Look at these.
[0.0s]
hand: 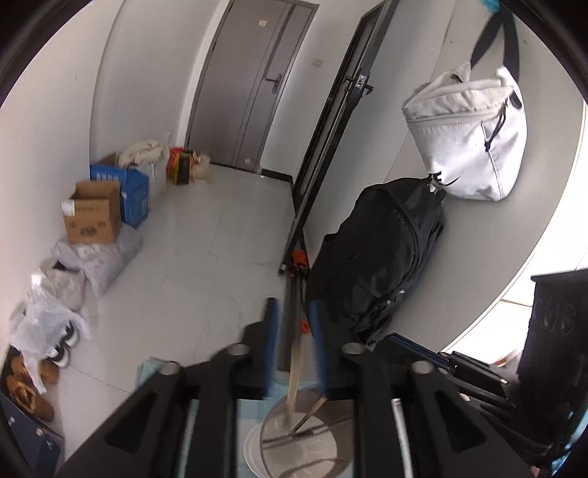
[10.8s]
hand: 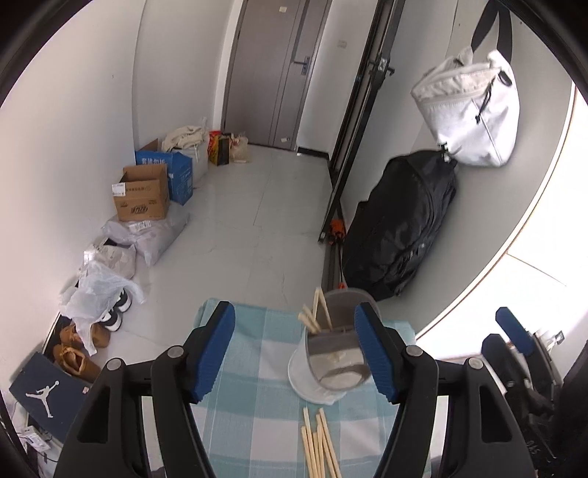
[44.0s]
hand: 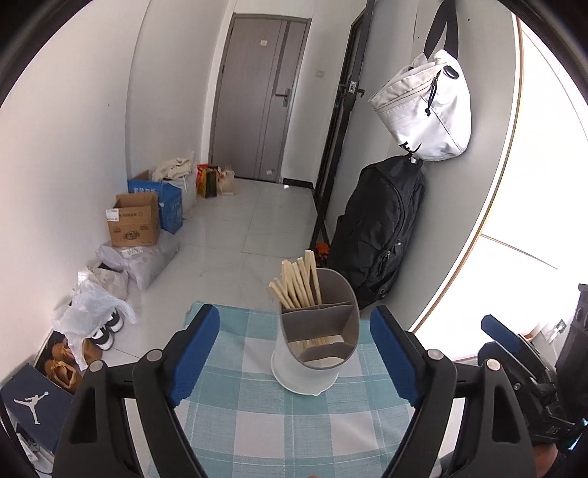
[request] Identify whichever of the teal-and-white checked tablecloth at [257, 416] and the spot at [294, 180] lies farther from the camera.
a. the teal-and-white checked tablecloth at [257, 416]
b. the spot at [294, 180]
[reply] b. the spot at [294, 180]
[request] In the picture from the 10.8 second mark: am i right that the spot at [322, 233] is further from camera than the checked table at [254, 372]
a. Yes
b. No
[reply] a. Yes
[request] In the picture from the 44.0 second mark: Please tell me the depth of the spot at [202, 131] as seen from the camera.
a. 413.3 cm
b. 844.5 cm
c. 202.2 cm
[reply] c. 202.2 cm
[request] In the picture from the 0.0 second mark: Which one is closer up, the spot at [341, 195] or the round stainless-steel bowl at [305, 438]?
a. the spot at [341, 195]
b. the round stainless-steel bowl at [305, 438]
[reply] b. the round stainless-steel bowl at [305, 438]
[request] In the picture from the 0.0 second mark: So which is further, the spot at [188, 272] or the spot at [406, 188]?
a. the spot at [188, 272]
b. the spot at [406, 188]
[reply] a. the spot at [188, 272]
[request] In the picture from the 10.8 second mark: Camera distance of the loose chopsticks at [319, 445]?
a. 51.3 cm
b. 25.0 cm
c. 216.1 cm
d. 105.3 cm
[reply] b. 25.0 cm
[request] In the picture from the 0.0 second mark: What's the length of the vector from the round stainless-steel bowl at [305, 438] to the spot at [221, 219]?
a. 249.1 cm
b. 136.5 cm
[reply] b. 136.5 cm
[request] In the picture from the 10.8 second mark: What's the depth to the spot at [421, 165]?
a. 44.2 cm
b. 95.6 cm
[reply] a. 44.2 cm
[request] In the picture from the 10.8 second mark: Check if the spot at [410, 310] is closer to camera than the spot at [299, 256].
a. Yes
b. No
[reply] a. Yes
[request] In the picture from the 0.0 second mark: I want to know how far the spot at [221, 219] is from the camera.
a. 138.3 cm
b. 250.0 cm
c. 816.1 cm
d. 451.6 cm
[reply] a. 138.3 cm
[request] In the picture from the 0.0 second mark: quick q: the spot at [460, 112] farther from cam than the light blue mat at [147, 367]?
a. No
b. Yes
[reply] a. No
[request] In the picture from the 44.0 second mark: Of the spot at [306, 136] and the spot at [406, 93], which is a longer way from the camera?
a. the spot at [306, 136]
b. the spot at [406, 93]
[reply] a. the spot at [306, 136]
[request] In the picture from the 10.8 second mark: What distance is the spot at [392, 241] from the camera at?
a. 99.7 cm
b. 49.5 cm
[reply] b. 49.5 cm
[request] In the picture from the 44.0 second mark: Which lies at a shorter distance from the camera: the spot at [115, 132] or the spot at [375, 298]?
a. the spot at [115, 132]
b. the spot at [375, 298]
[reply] b. the spot at [375, 298]
